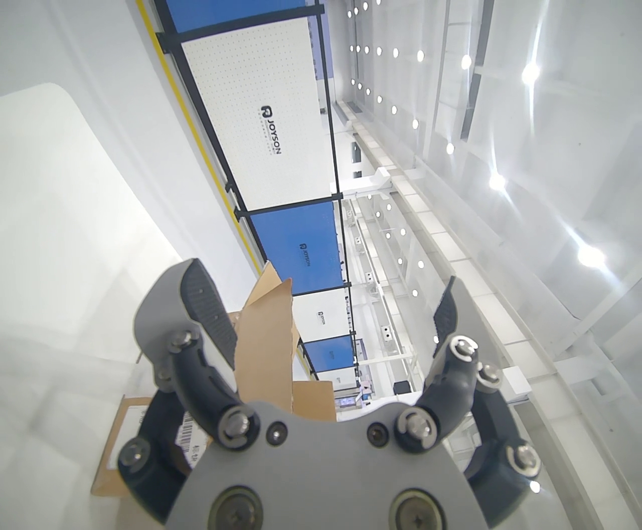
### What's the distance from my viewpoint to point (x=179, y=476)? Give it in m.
0.07 meters.

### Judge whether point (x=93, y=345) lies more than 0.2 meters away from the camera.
Yes.

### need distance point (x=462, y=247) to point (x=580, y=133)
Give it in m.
3.14 meters.

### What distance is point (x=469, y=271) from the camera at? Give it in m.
5.55 meters.

